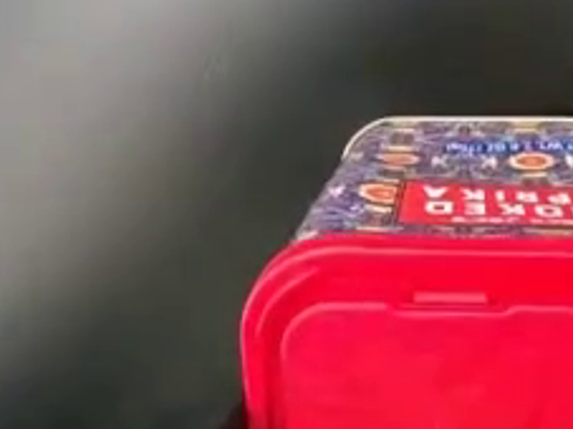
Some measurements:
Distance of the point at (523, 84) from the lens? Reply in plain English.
The distance between the camera and the point at (523, 84) comes out to 149 mm.
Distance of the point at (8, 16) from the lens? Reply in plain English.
The distance between the camera and the point at (8, 16) comes out to 154 mm.
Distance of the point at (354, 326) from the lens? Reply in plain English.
The distance between the camera and the point at (354, 326) comes out to 82 mm.
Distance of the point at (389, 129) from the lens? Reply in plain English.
The distance between the camera and the point at (389, 129) comes out to 142 mm.
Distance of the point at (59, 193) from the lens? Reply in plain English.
The distance between the camera and the point at (59, 193) comes out to 163 mm.
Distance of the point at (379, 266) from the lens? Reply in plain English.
The distance between the camera and the point at (379, 266) comes out to 83 mm.
